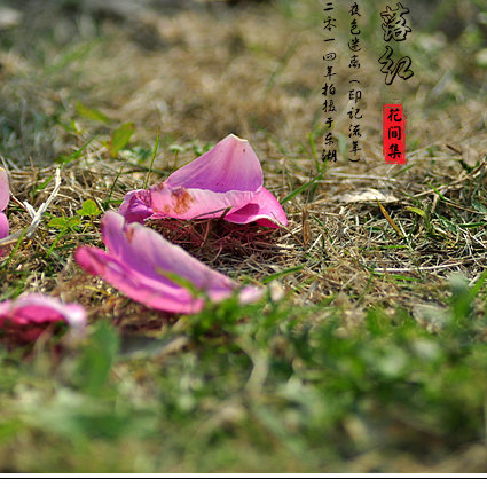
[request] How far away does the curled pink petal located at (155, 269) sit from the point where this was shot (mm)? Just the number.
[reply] 311
